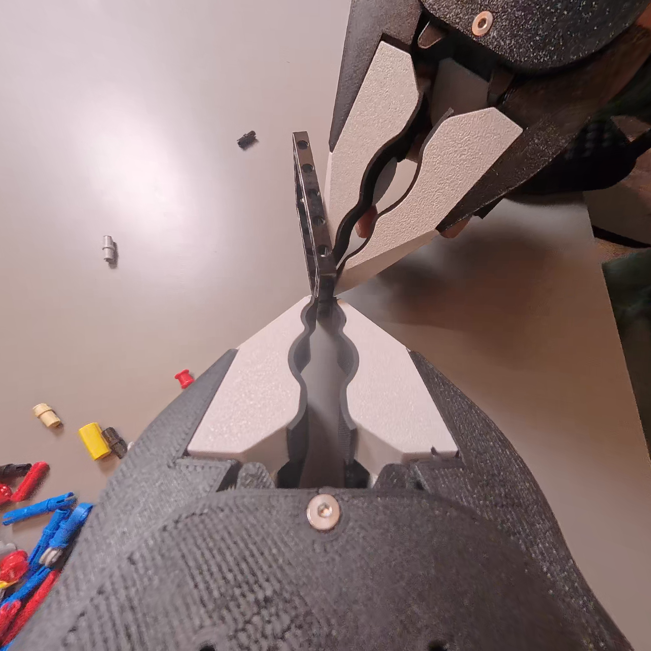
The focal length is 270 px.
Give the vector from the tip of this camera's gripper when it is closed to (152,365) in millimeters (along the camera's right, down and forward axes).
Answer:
(-93, 36, -6)

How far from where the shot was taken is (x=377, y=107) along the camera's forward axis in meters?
0.11

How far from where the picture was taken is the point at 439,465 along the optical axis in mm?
62

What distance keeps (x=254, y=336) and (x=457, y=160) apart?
102 mm

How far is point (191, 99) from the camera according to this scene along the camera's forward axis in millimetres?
217

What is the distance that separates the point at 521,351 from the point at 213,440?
19.8cm

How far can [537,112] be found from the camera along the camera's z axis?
91 mm

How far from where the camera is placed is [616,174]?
24.7 centimetres

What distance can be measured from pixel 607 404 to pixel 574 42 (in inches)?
7.91

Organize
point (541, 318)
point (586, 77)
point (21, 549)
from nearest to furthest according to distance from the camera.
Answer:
point (586, 77) < point (21, 549) < point (541, 318)

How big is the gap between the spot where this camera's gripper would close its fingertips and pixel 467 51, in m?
0.11

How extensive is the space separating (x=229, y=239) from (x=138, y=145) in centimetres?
10.1

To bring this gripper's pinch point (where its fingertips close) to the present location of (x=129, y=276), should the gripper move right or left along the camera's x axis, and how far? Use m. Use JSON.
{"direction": "left", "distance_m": 0.116}

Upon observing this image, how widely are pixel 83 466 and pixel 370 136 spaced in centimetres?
19.6

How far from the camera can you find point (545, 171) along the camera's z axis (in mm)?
225

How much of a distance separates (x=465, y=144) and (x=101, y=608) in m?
0.15

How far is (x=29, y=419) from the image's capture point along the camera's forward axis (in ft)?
0.43

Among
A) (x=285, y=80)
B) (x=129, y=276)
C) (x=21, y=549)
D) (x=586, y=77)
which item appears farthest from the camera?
(x=285, y=80)

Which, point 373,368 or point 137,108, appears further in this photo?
point 137,108

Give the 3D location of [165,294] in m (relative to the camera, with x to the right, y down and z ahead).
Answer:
(-0.094, -0.018, 0.161)

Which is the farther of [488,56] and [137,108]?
[137,108]

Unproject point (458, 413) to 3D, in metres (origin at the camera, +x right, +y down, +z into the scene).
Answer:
(0.036, 0.024, 0.074)

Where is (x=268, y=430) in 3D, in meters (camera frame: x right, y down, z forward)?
(-0.014, 0.026, 0.069)

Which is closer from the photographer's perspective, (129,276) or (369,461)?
(369,461)

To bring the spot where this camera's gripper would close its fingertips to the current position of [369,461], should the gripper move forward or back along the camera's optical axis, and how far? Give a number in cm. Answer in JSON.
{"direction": "back", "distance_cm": 8.1}

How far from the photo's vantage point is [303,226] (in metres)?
0.15

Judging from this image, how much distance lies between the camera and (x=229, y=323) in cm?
16.1
